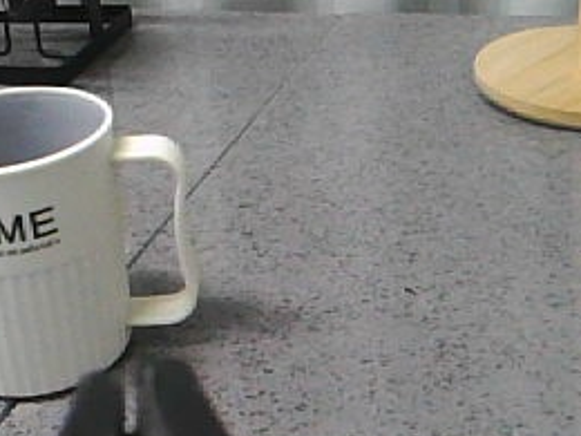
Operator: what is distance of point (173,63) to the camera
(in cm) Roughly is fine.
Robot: roughly 72 cm
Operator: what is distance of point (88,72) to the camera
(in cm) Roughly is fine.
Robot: roughly 71 cm
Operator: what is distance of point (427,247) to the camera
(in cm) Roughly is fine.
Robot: roughly 50 cm
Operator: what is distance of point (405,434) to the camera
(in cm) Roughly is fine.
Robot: roughly 39 cm
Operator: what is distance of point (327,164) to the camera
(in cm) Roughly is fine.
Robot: roughly 57 cm
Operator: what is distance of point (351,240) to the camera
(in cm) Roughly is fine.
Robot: roughly 51 cm
